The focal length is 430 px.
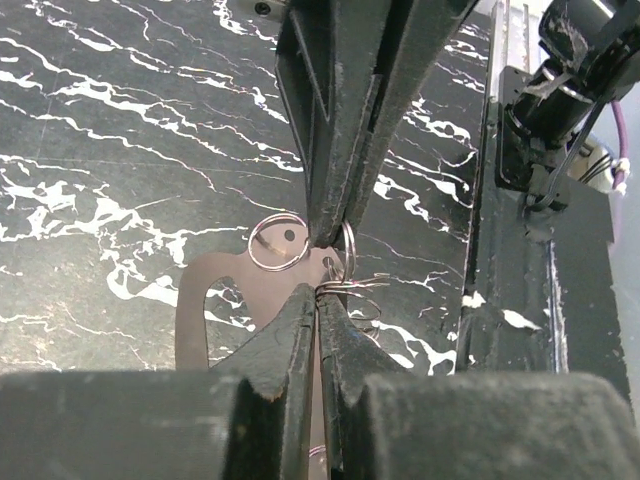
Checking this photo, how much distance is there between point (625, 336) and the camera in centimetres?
31.9

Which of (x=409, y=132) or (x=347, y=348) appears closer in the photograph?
(x=347, y=348)

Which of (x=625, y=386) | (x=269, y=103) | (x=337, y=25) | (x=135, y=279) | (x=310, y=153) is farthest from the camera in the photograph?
(x=269, y=103)

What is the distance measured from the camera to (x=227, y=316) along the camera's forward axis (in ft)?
0.83

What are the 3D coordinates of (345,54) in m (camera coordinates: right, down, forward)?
(0.007, -0.050, 0.116)

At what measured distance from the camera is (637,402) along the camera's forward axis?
28.8 centimetres

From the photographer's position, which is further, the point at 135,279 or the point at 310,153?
the point at 135,279

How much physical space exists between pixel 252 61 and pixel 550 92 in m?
0.27

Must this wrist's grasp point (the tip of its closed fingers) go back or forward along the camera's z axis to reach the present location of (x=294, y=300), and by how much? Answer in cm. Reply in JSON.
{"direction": "back", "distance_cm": 2.3}

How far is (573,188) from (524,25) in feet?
1.01

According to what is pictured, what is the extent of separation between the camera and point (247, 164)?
324mm

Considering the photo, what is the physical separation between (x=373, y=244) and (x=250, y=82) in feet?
0.61

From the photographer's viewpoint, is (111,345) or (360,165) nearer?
(360,165)

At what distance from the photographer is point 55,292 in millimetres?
237

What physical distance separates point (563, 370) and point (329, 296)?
23.6 cm

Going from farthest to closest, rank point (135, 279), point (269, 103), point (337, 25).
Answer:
point (269, 103) → point (135, 279) → point (337, 25)

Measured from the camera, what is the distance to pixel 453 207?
0.35m

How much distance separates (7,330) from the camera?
221 millimetres

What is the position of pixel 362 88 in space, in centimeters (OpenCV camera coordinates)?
(1.2, -4.2, 12.0)

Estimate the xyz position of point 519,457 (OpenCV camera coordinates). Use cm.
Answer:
(1.4, 1.5, 2.9)

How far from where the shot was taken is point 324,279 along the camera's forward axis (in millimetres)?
145

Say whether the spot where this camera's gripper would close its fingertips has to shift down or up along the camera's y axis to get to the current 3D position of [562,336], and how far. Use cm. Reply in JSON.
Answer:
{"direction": "down", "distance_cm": 4.9}

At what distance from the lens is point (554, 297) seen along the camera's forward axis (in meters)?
0.32

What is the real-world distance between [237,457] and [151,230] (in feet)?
0.84

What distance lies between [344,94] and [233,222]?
185 mm

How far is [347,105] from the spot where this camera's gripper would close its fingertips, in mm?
64

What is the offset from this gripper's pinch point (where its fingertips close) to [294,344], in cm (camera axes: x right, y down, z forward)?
(-0.4, 0.3, -5.8)
